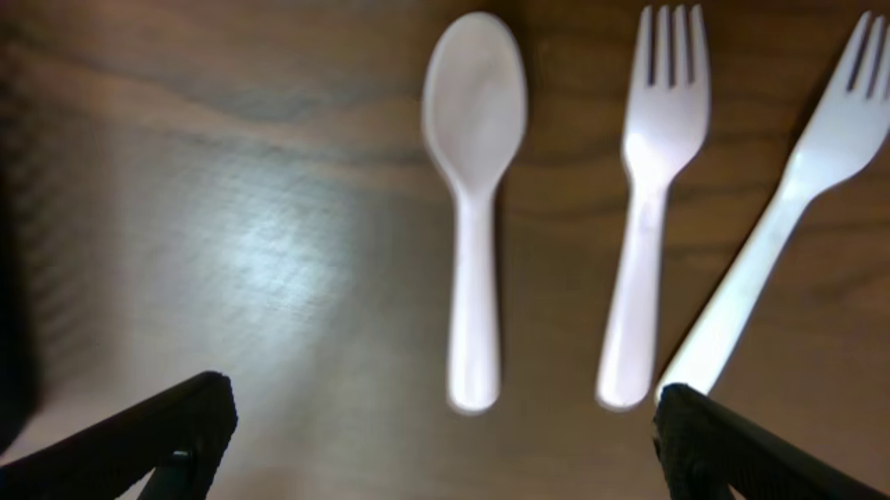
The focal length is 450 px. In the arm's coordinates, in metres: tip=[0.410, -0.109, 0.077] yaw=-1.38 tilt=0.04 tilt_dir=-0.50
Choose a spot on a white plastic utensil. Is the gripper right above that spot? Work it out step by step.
White plastic utensil: pixel (474, 89)
Going straight down, the gripper lands at: (435, 248)
Error right in the image: about 0.013 m
Error up in the image: about 0.060 m
Image right, in the arm's axes = (cos(yaw), sin(yaw)) = (cos(-1.38), sin(-1.38)) = (0.190, -0.982)
Image up, in the arm's axes = (-sin(yaw), cos(yaw)) = (0.982, 0.190)
Move = error right * image right + error up * image up = 0.013 * (0.190, -0.982) + 0.060 * (0.982, 0.190) = (0.061, -0.001) m
Target = tip + move = (0.410, -0.109) + (0.061, -0.001) = (0.471, -0.110) m
Distance to move = sqrt(0.061^2 + (-0.001)^2) = 0.061 m
Lined up (within 0.02 m)? 0.061 >= 0.02, so no
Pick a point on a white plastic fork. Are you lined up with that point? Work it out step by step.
White plastic fork: pixel (669, 102)
Going straight down, the gripper lands at: (435, 248)
Error right in the image: about 0.076 m
Error up in the image: about 0.057 m
Image right, in the arm's axes = (cos(yaw), sin(yaw)) = (cos(-1.38), sin(-1.38)) = (0.190, -0.982)
Image up, in the arm's axes = (-sin(yaw), cos(yaw)) = (0.982, 0.190)
Move = error right * image right + error up * image up = 0.076 * (0.190, -0.982) + 0.057 * (0.982, 0.190) = (0.070, -0.064) m
Target = tip + move = (0.410, -0.109) + (0.070, -0.064) = (0.480, -0.173) m
Distance to move = sqrt(0.070^2 + (-0.064)^2) = 0.095 m
Lined up (within 0.02 m)? 0.095 >= 0.02, so no
